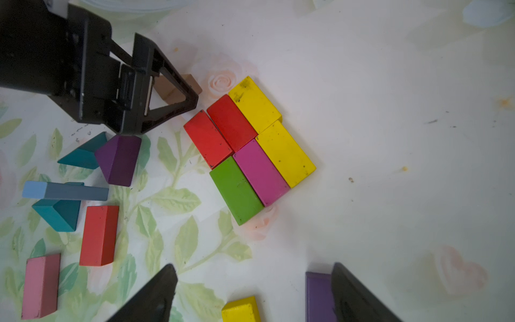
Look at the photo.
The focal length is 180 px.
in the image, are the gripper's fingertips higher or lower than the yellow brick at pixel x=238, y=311 Higher.
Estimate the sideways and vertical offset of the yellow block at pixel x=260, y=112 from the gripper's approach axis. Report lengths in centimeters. 0.6 centimetres to the right / 5.2 centimetres up.
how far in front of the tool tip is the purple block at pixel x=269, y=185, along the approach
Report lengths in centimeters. Approximately 8.7 centimetres.
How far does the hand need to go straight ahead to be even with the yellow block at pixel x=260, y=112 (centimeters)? Approximately 13.2 centimetres.
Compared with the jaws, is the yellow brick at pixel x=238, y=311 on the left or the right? Left.
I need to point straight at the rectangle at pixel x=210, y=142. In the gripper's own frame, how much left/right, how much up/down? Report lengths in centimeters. 4.8 centimetres to the left / 2.4 centimetres up.
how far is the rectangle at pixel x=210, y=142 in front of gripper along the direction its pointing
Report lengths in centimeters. Approximately 12.2 centimetres.
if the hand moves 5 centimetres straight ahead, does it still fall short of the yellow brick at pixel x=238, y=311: No.
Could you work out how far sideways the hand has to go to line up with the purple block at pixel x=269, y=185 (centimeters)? 1.4 centimetres to the right.
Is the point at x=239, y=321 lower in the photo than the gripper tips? Yes.
